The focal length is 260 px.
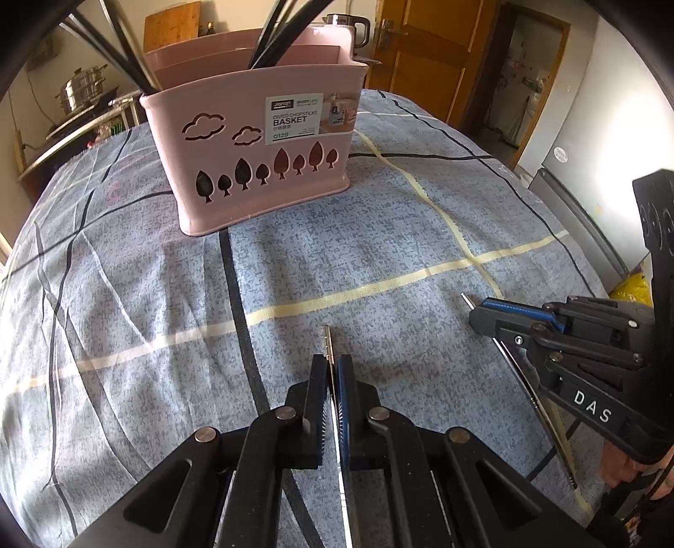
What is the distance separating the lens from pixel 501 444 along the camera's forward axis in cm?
10.7

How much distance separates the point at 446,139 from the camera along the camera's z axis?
30.8 centimetres

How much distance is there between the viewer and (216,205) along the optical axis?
16.1 cm

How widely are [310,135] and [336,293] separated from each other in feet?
0.362

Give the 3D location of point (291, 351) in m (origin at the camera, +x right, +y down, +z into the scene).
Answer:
(-0.021, 0.029, 0.128)

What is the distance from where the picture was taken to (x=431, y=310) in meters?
0.149

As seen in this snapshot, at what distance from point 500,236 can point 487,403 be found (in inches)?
5.98

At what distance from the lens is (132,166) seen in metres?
0.213

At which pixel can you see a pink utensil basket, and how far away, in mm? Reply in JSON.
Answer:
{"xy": [261, 155], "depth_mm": 149}

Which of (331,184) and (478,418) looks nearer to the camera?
(478,418)

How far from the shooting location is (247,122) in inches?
4.84

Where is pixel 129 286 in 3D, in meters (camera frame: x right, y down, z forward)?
(-0.138, -0.005, 0.135)

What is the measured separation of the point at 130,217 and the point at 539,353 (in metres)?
0.301

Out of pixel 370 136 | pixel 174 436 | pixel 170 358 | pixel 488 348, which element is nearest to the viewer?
pixel 174 436

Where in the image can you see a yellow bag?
(632, 291)

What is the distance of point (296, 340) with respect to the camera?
0.132 meters

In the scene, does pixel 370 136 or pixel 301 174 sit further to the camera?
pixel 370 136

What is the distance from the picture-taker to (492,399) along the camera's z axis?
0.122 meters

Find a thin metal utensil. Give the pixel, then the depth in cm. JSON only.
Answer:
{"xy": [327, 337], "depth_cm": 13.5}

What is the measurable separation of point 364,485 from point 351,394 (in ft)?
0.178
